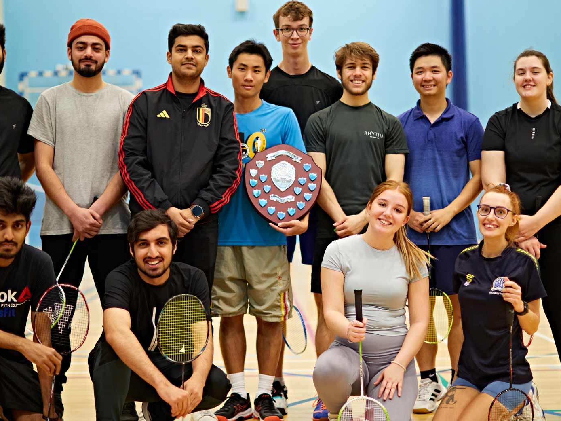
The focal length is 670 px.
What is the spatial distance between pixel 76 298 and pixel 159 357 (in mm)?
512

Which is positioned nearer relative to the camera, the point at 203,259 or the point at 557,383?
the point at 203,259

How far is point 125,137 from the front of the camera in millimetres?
3882

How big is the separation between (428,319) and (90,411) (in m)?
2.38

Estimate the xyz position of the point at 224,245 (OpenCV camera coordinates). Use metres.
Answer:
(-0.35, 0.22, 4.20)

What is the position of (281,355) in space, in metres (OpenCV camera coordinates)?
(0.00, 0.95, 4.42)

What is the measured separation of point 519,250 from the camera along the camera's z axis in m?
3.55

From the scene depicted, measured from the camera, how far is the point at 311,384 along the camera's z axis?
526 centimetres

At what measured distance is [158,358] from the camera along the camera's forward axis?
11.1 feet

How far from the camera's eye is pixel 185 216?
376cm

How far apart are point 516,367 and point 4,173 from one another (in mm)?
3003

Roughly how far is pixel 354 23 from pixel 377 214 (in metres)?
12.7

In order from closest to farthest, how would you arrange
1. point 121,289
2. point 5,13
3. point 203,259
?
1. point 121,289
2. point 203,259
3. point 5,13

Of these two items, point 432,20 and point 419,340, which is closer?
point 419,340

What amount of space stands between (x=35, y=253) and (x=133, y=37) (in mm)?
12131

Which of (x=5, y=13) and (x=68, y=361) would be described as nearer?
(x=68, y=361)

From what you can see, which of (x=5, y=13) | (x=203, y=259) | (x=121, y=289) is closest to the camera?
(x=121, y=289)

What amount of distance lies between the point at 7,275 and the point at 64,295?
0.49 meters

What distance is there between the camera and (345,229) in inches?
162

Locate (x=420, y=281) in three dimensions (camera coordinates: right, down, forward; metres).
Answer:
(0.72, 0.36, 3.49)

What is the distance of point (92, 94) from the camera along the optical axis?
413 centimetres

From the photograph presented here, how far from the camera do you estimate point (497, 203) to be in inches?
138

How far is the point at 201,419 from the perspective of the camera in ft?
13.0
